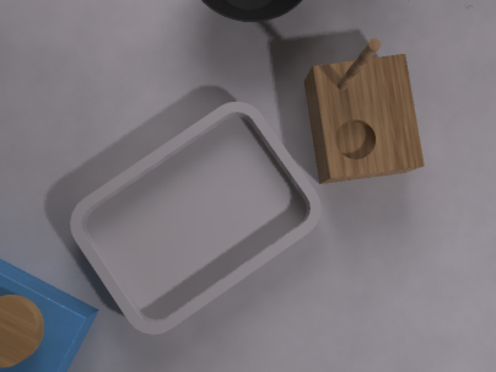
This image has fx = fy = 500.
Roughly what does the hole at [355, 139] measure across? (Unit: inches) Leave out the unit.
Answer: 1.0
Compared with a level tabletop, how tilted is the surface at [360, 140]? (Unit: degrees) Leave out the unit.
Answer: 0
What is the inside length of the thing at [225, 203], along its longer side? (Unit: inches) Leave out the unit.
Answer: 5.3
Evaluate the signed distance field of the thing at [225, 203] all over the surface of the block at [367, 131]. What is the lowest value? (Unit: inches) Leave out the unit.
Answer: 0.4
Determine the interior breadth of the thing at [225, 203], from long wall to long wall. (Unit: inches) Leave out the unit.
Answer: 3.5
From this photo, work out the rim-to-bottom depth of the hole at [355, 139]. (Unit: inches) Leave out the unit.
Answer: 0.3
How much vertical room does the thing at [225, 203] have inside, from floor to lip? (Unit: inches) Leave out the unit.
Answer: 0.5
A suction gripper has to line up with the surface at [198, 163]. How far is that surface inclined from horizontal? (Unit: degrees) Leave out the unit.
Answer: 0
